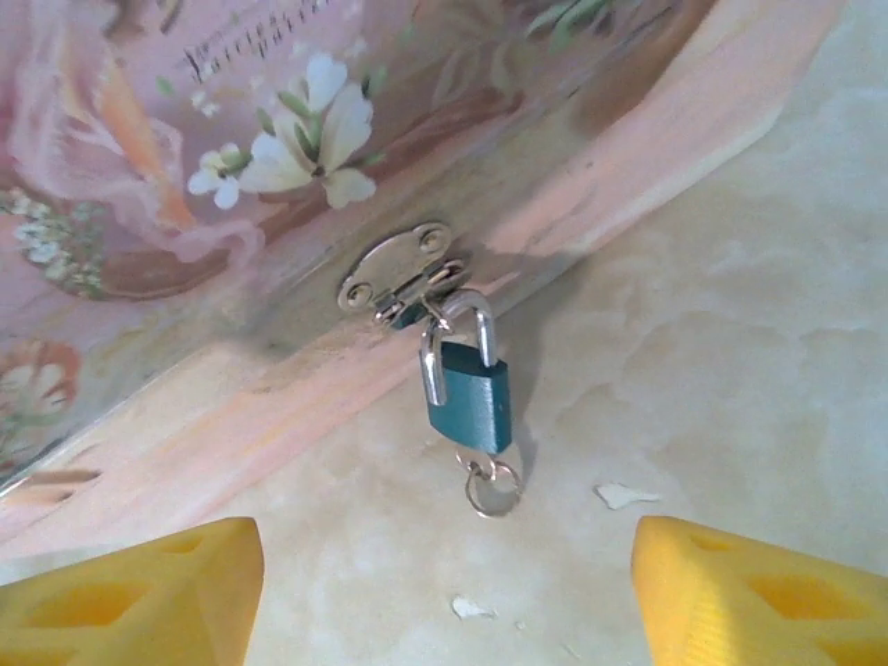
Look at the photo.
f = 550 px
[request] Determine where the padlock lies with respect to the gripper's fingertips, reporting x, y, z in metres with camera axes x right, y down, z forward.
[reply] 0.005, -0.025, 0.039
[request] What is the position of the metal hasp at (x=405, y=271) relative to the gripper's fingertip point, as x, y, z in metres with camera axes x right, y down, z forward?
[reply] -0.008, -0.048, 0.011
